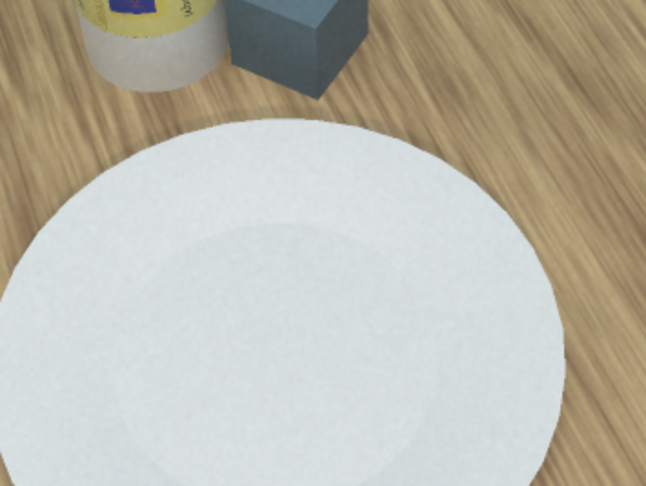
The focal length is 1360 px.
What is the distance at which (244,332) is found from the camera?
601mm

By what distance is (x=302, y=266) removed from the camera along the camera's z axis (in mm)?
620

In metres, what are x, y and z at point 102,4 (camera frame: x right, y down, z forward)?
(-0.105, -0.113, 0.642)

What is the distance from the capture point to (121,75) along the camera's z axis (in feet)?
2.238

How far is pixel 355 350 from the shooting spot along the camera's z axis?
59.5 centimetres

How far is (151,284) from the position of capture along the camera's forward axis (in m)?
0.616

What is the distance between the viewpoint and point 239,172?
64.2cm

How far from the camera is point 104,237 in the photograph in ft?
2.041

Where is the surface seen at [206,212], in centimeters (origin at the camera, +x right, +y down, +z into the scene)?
(-5.4, -1.4, 63.5)

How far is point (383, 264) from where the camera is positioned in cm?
62.0

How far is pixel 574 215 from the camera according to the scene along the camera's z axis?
2.094ft
